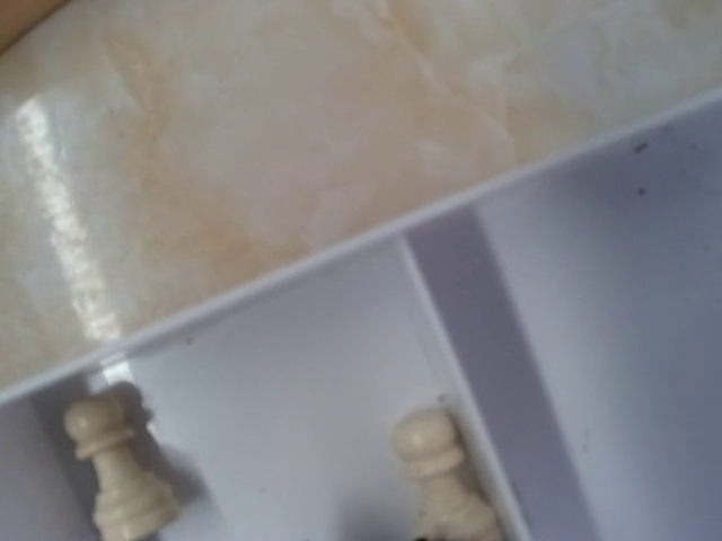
1. Camera-to-surface at (x=410, y=380) range? (in millimetres)
Looking through the camera, the surface at (x=410, y=380) is about 107 millimeters away.
2. I want to know how far the surface at (x=577, y=520) is from the camera. (in millimetres)
Looking through the camera, the surface at (x=577, y=520) is about 109 millimeters away.
3. what depth is the surface at (x=88, y=89) at
(in millimetres)
From the lens, the surface at (x=88, y=89) is about 108 millimeters away.
4. How far off is the surface at (x=33, y=303) from the surface at (x=410, y=380)? (in millimetres)
A straight line from the surface at (x=410, y=380) to the surface at (x=33, y=303) would be 77 millimeters long.
5. depth from camera for the surface at (x=672, y=301)
(in millimetres)
In this image, the depth of the surface at (x=672, y=301) is roughly 108 millimeters.
6. Give me the range from the camera to the surface at (x=33, y=303). (in millimetres)
In this image, the depth of the surface at (x=33, y=303) is roughly 109 millimeters.
7. In this picture, how far from the camera is the surface at (x=459, y=192)? (in millimetres)
The depth of the surface at (x=459, y=192) is 109 millimeters.
8. camera to the surface at (x=251, y=158) distance pls
(in millimetres)
The depth of the surface at (x=251, y=158) is 109 millimeters.
